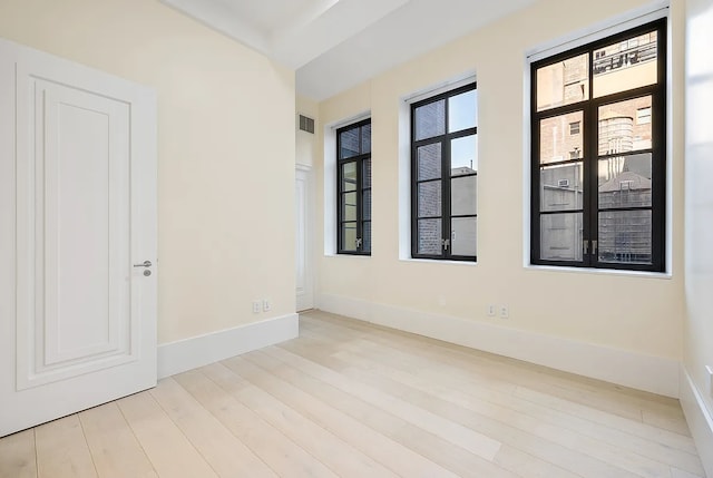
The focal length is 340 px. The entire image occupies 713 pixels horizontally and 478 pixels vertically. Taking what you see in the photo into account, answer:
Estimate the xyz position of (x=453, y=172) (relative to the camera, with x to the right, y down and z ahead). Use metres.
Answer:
(1.12, -0.77, 3.85)

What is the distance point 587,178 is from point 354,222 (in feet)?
9.77

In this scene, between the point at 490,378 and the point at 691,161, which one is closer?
the point at 691,161

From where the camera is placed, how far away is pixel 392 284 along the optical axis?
4.18 meters

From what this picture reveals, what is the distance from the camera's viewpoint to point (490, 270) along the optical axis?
3.30 m

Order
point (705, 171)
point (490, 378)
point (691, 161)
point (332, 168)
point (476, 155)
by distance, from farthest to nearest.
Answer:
point (332, 168) > point (476, 155) > point (490, 378) > point (691, 161) > point (705, 171)

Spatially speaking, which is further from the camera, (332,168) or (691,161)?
(332,168)

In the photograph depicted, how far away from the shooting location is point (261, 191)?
11.3 ft

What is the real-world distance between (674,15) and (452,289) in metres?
2.72

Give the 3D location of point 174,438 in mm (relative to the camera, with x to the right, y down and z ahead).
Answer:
(-1023, 1120, 1882)

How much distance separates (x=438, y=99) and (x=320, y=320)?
3152 mm

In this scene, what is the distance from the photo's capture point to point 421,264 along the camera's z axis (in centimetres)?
388

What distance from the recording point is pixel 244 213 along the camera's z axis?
10.9 ft

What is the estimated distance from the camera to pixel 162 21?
2.73 metres

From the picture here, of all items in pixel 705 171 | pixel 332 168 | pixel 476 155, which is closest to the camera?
pixel 705 171

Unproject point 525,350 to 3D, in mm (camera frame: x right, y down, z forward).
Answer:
(1532, 1011, 3041)

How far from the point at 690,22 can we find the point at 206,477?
12.3 feet

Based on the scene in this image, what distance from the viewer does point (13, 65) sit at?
196cm

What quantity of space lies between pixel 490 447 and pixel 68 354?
103 inches

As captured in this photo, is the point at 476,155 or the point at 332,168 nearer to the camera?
the point at 476,155

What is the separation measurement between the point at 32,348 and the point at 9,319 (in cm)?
22

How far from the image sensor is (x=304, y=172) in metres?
5.14

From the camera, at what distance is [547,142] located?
3.11 metres
